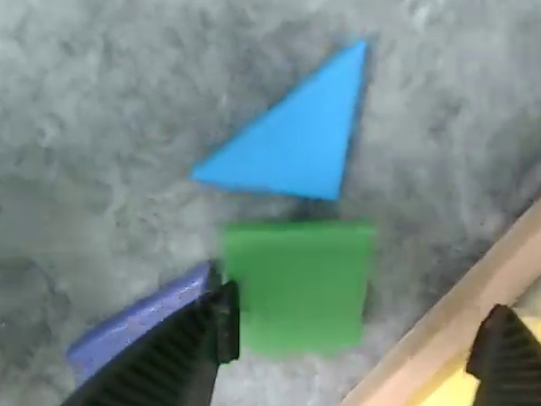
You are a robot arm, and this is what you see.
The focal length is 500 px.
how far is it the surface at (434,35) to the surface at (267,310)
roughly 7.4 centimetres

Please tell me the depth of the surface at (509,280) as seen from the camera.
roughly 11.9 centimetres

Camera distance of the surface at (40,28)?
roughly 10.9 centimetres

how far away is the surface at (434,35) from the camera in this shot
roughly 10.8 centimetres

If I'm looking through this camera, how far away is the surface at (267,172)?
roughly 11.1 centimetres

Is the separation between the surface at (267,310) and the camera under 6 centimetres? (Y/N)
N

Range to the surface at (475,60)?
roughly 10.9 centimetres

